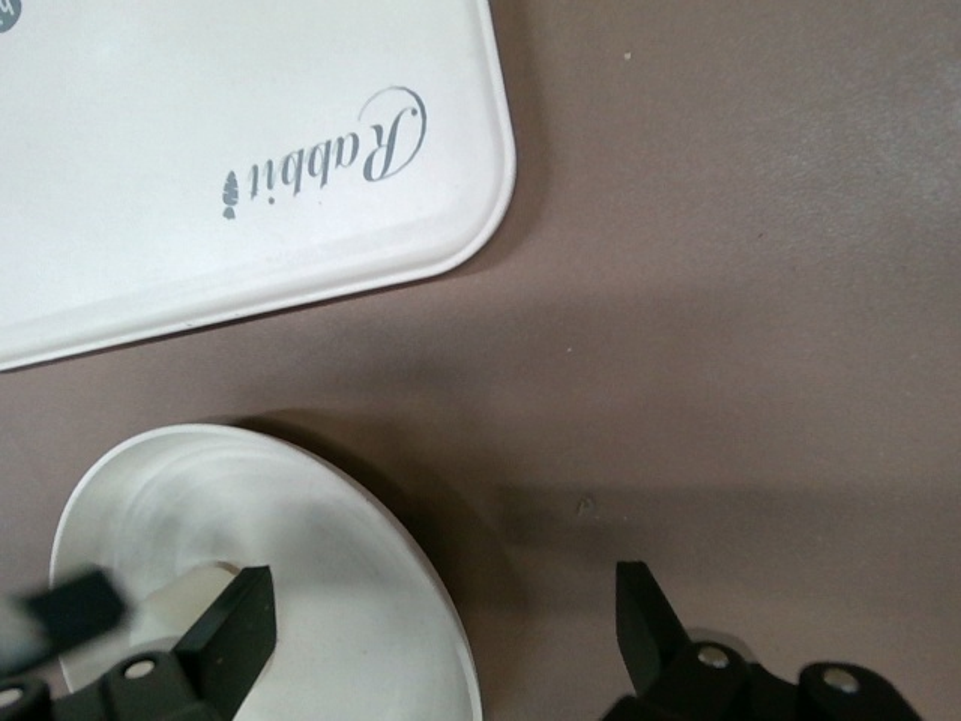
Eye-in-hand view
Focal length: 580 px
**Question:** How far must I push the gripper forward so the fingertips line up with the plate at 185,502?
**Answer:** 3.3 inches

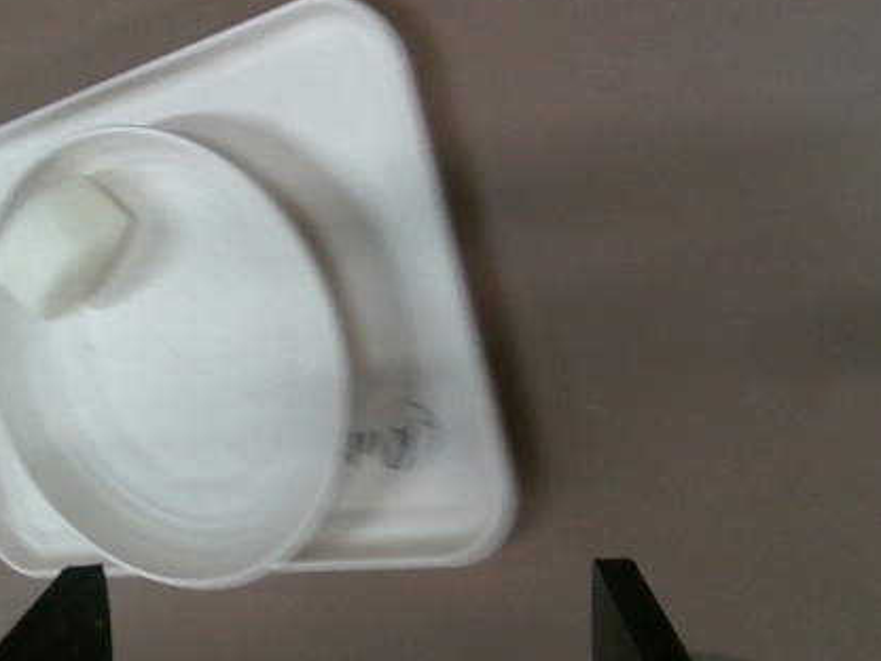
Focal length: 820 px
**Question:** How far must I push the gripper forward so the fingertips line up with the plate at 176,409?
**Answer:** 8.4 inches

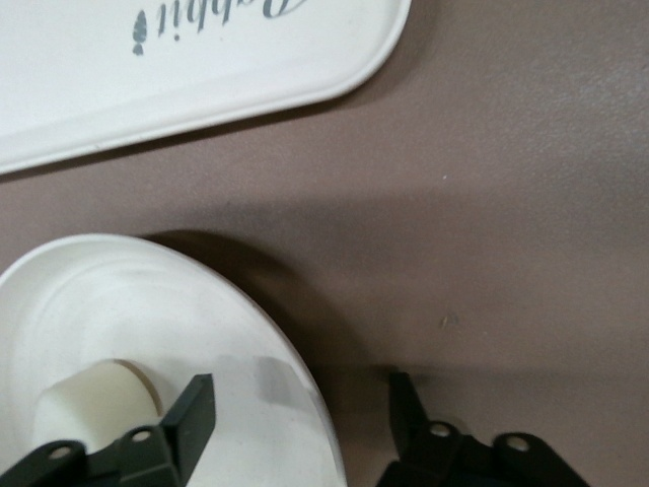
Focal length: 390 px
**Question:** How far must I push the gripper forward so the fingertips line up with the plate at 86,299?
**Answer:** 1.3 inches

